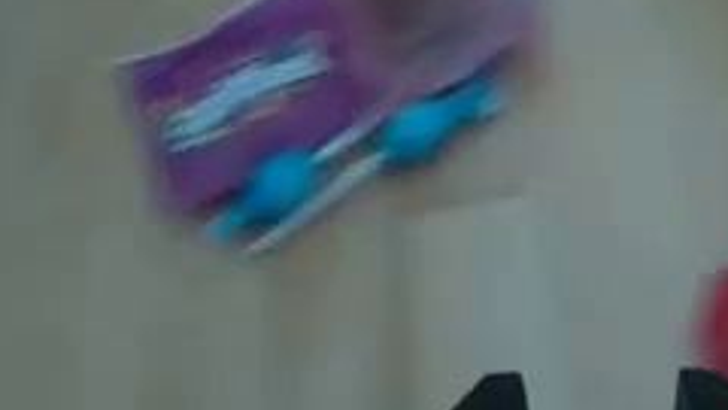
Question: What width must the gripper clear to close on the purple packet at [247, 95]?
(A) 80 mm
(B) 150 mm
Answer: A

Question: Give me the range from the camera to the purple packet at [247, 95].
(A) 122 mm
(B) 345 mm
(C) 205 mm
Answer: B

